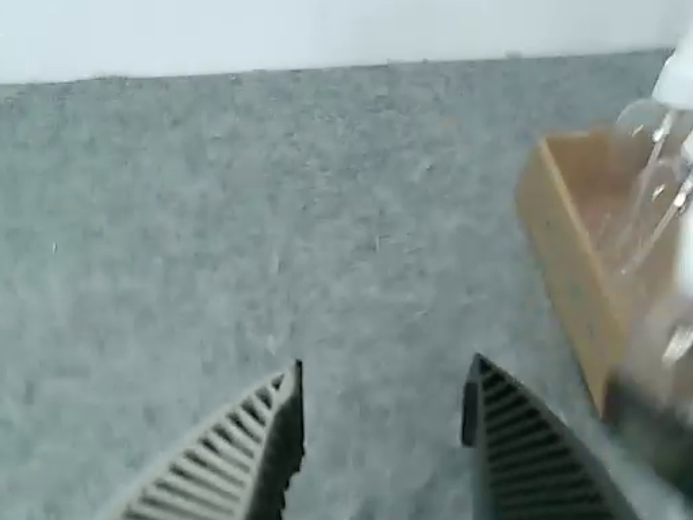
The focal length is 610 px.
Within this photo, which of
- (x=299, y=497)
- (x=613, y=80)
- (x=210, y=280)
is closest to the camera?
(x=299, y=497)

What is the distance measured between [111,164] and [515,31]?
1.085 ft

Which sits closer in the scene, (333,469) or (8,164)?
(333,469)

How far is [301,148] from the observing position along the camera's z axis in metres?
0.407

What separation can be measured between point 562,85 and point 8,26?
0.399m

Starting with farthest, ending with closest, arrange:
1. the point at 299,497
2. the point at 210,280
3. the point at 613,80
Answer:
1. the point at 613,80
2. the point at 210,280
3. the point at 299,497

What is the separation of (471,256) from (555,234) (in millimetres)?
49

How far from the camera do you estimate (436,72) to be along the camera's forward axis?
1.528 ft

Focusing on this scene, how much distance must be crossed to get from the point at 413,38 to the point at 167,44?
0.623ft

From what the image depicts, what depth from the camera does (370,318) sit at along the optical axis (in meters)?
0.324

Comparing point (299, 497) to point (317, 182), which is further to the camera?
point (317, 182)

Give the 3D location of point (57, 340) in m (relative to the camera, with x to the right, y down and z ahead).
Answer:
(-0.146, 0.041, 0.314)

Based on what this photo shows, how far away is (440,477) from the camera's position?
0.267 meters

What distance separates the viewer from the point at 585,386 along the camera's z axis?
0.986ft

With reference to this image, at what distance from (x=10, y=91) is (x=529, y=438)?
438mm

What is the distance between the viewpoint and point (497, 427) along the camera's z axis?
0.100m

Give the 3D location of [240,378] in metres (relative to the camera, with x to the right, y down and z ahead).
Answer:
(-0.053, 0.059, 0.302)

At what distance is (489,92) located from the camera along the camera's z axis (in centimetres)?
45.6

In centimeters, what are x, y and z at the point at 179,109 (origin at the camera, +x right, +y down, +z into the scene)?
(-11.4, -10.3, 42.5)

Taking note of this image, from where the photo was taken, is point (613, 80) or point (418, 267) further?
point (613, 80)

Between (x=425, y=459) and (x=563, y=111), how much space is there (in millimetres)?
288

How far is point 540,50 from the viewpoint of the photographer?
1.694 feet

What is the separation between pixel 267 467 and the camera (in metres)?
0.097
